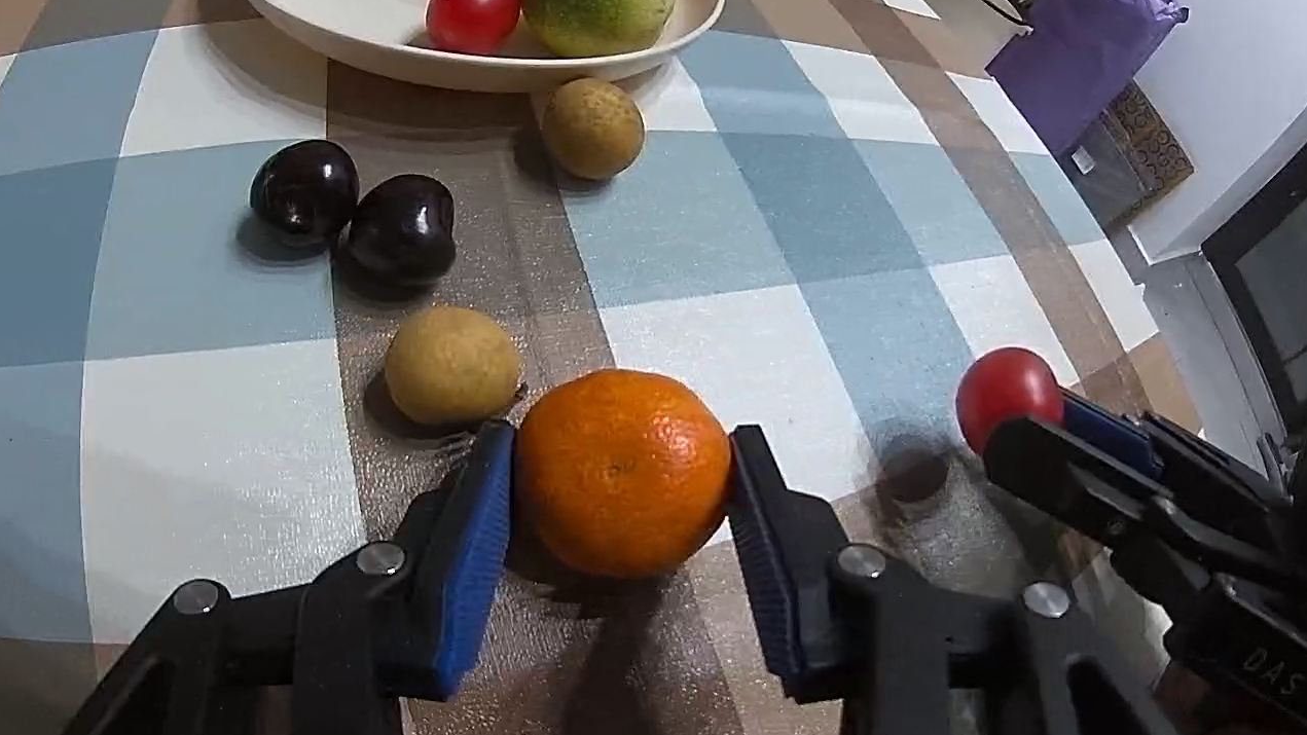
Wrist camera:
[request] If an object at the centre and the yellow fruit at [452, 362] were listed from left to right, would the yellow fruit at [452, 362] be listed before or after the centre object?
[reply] before
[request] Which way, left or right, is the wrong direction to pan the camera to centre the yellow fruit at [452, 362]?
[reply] right
